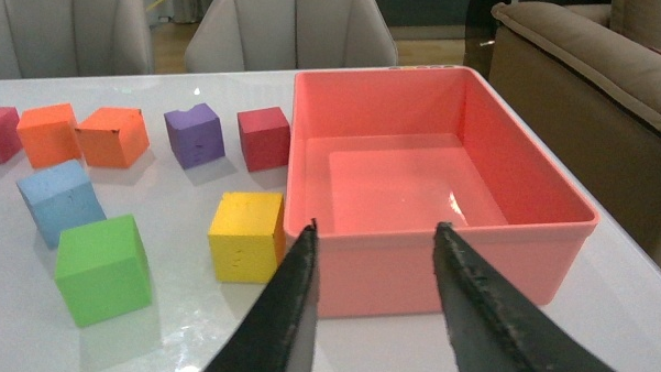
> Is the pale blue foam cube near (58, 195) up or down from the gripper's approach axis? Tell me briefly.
Move the gripper down.
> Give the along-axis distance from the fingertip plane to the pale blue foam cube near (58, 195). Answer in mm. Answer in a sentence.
Along the gripper's pointing direction, the pale blue foam cube near (58, 195) lies ahead of the fingertips by 267 millimetres.
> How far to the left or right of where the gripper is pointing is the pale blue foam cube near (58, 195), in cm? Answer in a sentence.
The sideways correction needed to align the end effector with the pale blue foam cube near (58, 195) is 27.0 centimetres to the left.
